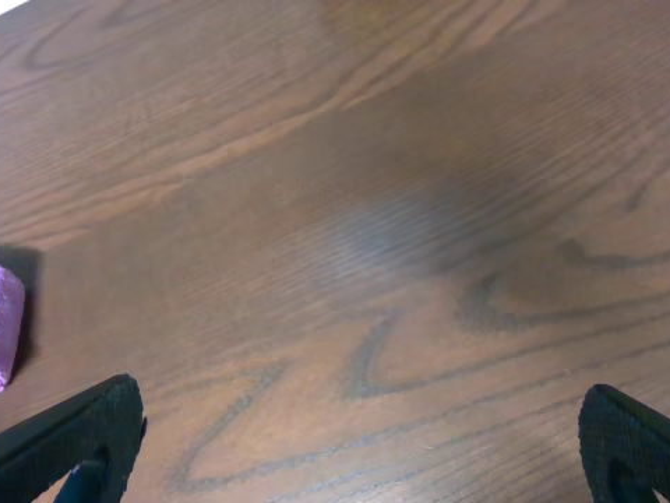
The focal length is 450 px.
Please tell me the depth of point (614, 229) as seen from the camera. 0.295 metres
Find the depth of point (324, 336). 0.322 metres
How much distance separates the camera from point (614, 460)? 0.080 metres
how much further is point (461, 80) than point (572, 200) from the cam 0.055 metres
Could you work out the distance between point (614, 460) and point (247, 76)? 0.419 metres
